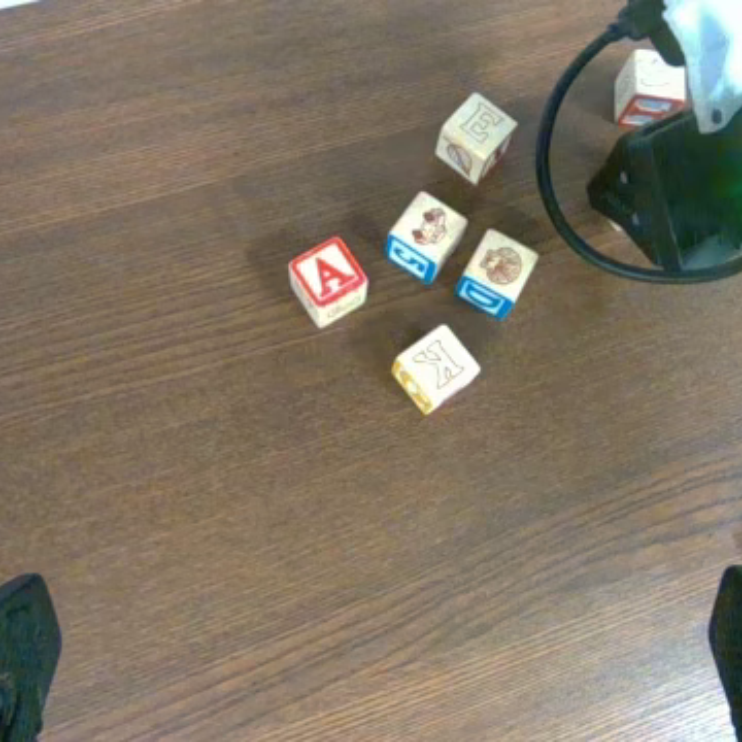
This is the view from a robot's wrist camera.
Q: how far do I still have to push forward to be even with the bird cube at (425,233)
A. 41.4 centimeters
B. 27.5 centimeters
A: B. 27.5 centimeters
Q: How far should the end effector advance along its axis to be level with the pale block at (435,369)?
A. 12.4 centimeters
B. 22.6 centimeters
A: B. 22.6 centimeters
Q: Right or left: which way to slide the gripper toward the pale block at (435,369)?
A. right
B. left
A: A. right
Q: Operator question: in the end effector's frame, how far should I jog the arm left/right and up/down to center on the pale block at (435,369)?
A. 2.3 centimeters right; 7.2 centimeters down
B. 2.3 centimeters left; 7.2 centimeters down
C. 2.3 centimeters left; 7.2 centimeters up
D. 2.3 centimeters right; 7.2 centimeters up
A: A. 2.3 centimeters right; 7.2 centimeters down
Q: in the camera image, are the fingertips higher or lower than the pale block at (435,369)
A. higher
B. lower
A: B. lower
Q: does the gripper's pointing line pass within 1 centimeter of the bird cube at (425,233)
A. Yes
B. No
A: B. No
